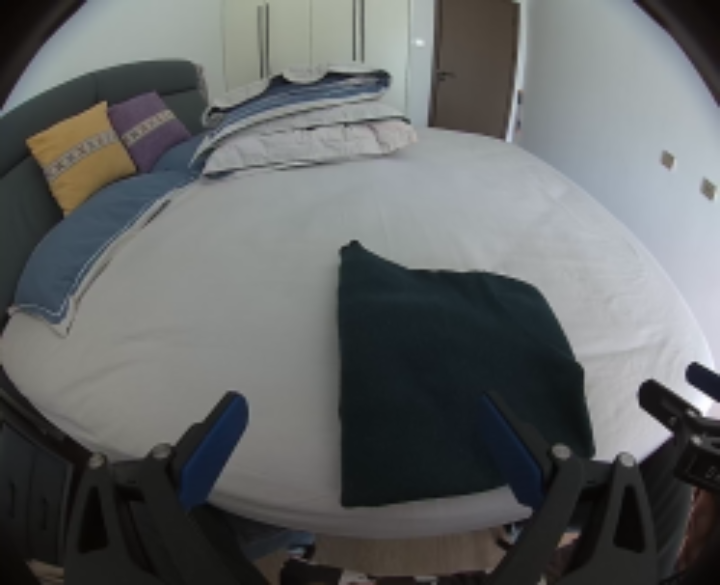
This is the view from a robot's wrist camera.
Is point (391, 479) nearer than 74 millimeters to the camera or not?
no
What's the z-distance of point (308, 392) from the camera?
273 millimeters
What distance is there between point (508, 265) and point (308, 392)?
386 millimeters
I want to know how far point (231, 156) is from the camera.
743 millimeters
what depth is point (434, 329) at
266 millimeters
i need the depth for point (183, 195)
707 millimeters
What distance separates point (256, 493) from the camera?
199 millimeters
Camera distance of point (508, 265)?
429 millimeters
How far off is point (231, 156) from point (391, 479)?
965 millimeters
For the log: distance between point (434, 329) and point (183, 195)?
880 millimeters
